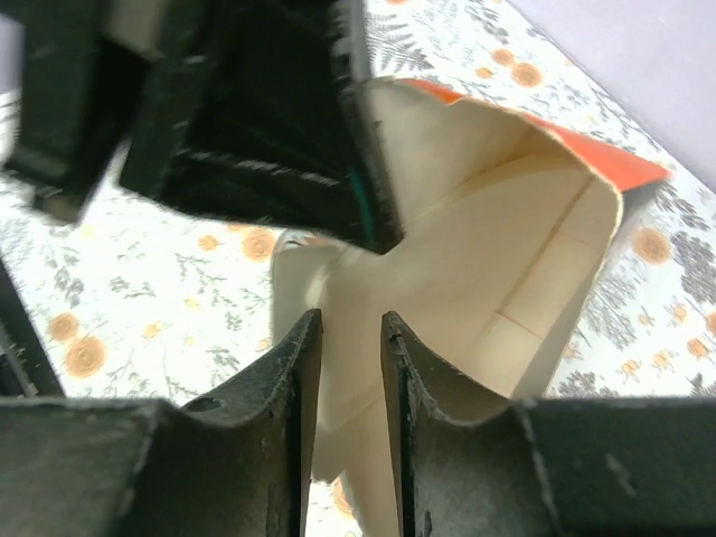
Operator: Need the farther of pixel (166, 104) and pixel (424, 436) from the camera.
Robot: Pixel (166, 104).
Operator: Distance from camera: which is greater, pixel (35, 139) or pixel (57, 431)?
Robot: Pixel (35, 139).
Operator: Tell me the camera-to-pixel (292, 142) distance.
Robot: Approx. 11.4 cm.
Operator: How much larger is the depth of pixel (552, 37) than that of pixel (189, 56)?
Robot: Approx. 50.4 cm.
